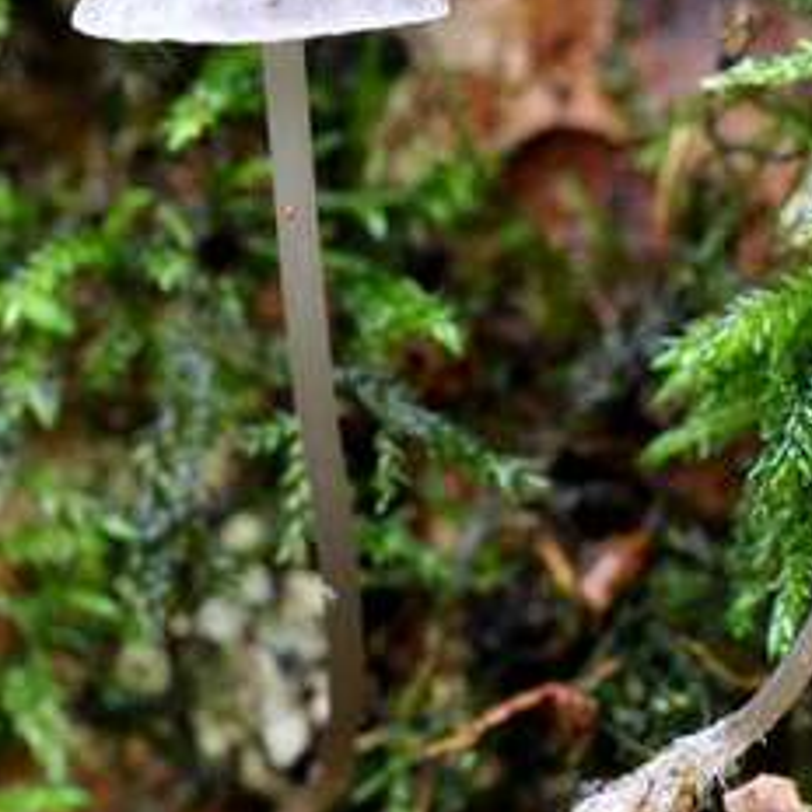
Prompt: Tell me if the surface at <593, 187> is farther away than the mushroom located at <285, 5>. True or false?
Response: True.

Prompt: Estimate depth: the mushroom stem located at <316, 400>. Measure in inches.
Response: 6.4 in, roughly.

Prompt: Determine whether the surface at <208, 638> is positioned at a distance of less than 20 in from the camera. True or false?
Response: True.

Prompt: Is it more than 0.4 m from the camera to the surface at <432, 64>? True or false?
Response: False.

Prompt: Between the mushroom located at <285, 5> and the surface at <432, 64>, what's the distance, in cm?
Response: Just about 5.0 cm.

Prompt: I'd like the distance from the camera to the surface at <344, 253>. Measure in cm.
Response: 19.2 cm or so.

